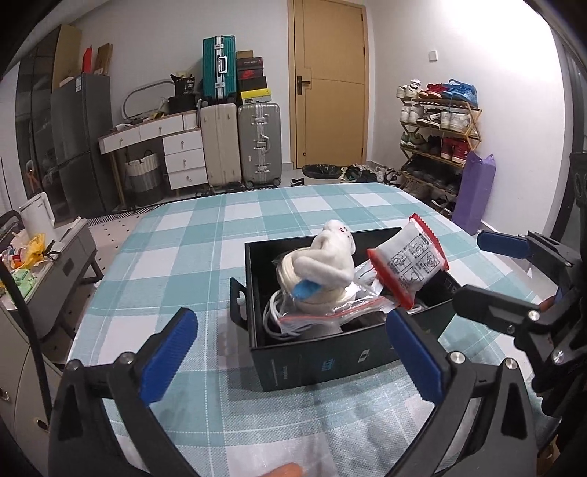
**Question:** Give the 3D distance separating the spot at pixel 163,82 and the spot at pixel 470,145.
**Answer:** 251.7 centimeters

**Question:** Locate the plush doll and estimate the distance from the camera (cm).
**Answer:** 332,257, 14.4 centimeters

